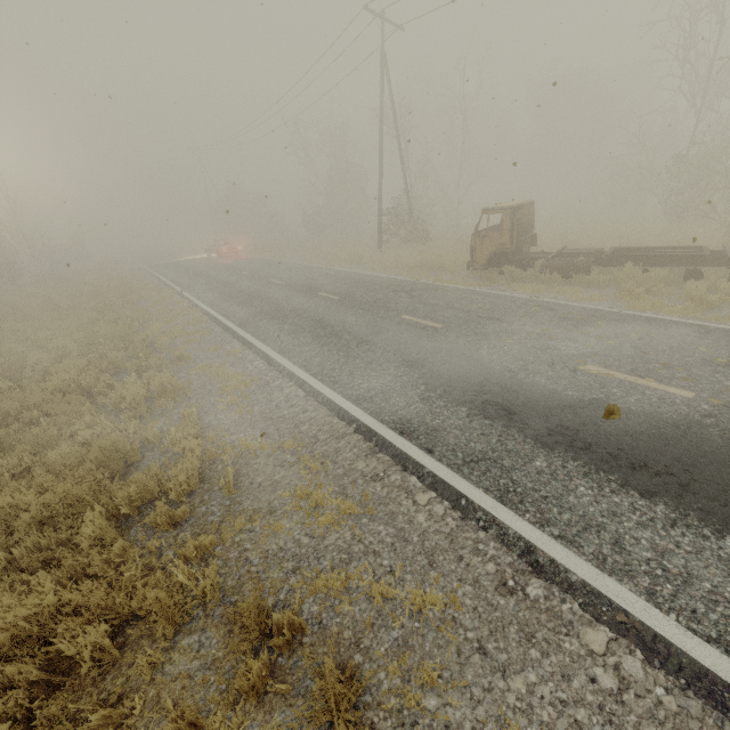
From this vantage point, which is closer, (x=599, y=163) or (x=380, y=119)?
(x=380, y=119)

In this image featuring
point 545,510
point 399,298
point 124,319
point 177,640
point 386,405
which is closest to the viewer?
point 177,640

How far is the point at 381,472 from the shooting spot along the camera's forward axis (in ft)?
16.3

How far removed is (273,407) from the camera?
700 cm

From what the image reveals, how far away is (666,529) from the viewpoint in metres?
3.49

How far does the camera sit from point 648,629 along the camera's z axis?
9.33 ft

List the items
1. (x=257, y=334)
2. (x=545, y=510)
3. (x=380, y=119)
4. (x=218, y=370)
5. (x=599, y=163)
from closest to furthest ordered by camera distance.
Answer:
(x=545, y=510) < (x=218, y=370) < (x=257, y=334) < (x=380, y=119) < (x=599, y=163)

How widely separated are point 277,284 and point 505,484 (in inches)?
573

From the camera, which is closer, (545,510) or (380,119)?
(545,510)

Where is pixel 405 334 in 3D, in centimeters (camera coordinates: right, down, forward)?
(99, -74, 891)

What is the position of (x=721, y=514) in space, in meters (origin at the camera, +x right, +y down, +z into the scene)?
(3.46, 1.46, 3.54)

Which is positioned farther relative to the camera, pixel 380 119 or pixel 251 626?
pixel 380 119

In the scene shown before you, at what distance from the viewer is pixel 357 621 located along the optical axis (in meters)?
3.29

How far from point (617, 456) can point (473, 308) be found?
6380 mm

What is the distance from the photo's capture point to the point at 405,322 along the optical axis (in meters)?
9.74

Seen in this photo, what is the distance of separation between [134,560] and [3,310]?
855 inches

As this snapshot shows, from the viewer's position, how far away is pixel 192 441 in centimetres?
549

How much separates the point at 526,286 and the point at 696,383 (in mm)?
7067

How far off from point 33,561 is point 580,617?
231 inches

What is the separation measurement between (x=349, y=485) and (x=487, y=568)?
194 cm

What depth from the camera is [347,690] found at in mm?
2537
